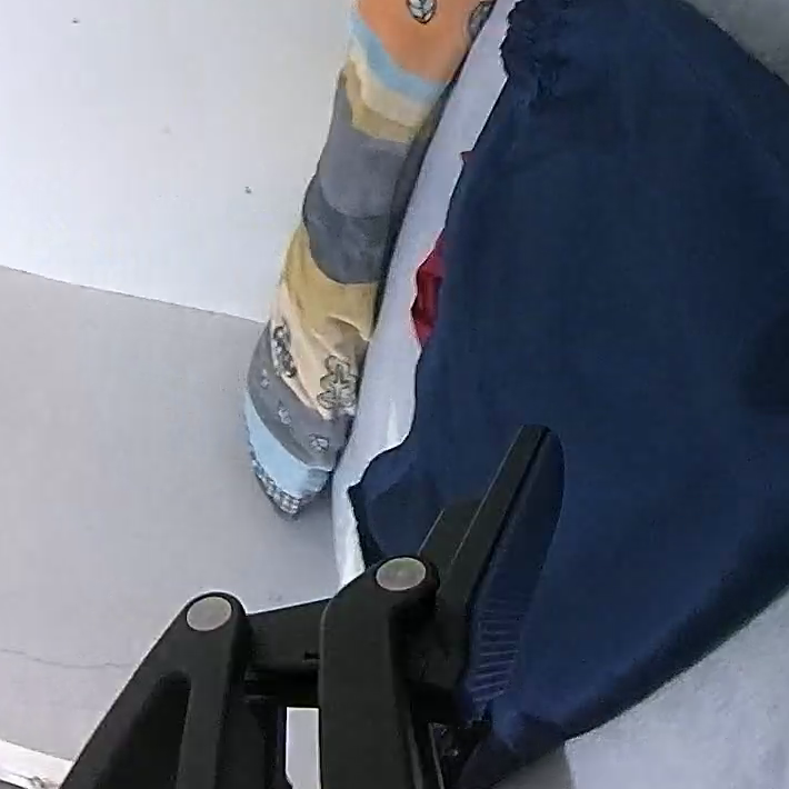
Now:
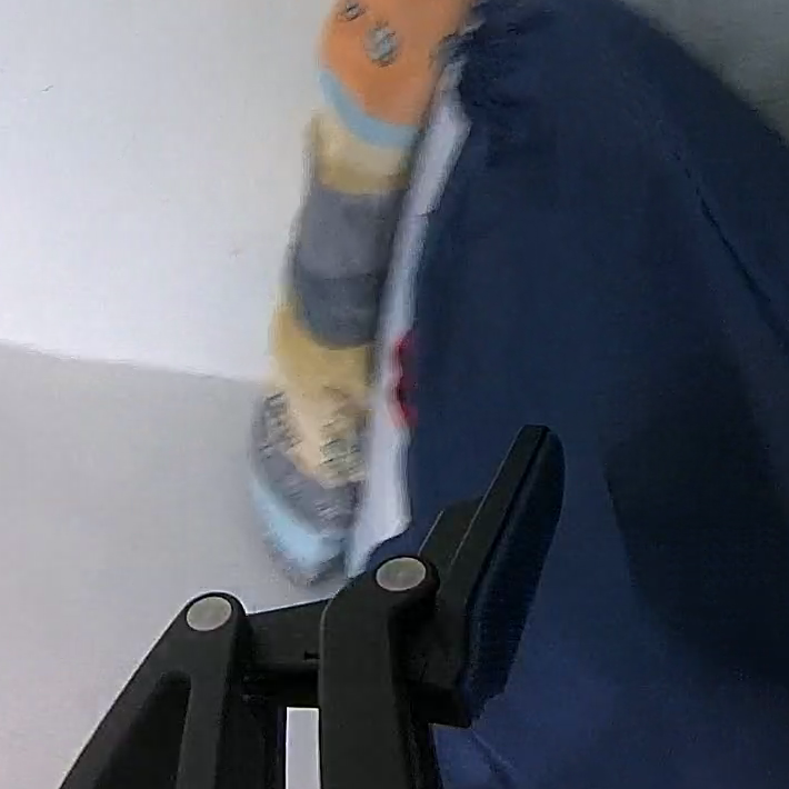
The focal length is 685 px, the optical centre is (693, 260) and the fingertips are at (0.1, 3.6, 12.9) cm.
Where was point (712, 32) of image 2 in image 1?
[727, 20]
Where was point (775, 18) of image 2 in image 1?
[769, 16]
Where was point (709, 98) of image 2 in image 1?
[748, 69]
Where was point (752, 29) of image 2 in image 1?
[754, 22]
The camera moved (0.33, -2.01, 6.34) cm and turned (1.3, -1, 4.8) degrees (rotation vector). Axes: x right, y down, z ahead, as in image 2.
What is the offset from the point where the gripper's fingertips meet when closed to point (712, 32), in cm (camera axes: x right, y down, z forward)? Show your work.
Same point in image 1: (727, 20)
Lens distortion: small
Without the rotation = (727, 20) rotated by (-1.3, 1, -4.8) degrees = (719, 35)
Disparity in x = 719 - 712 = 7 px, too small to triangulate
Depth ≈ 17.6 cm
Right of the camera ≈ 0.5 cm
Down from the camera ≈ -6.1 cm
Offset = (right, down, depth) - fingertips = (0.5, -6.1, 17.6) - (0.1, 3.6, 12.9) = (0.4, -9.7, 4.7) cm
Would the fingertips close on that exact spot? no
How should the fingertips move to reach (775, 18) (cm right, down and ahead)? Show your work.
Same point in image 1: (769, 16)
Lens distortion: small
Without the rotation = (769, 16) rotated by (-1.3, 1, -4.8) degrees = (761, 27)
Disparity in x = 761 - 775 = -14 px
Pixels from centre = 761 - 693 = 68 px
Depth = (focal length * move right - pixels from centre * move ahead) / disparity = (685 * 0.33 - 68 * 6.34) / (-14) = (226.05 - 431.12) / (-14) = -205.07 / (-14) = 14.6 cm
Right of the camera ≈ 1.8 cm
Down from the camera ≈ -5.4 cm
Offset = (right, down, depth) - fingertips = (1.8, -5.4, 14.6) - (0.1, 3.6, 12.9) = (1.7, -9.0, 1.7) cm
Would the fingertips close on that exact spot? no
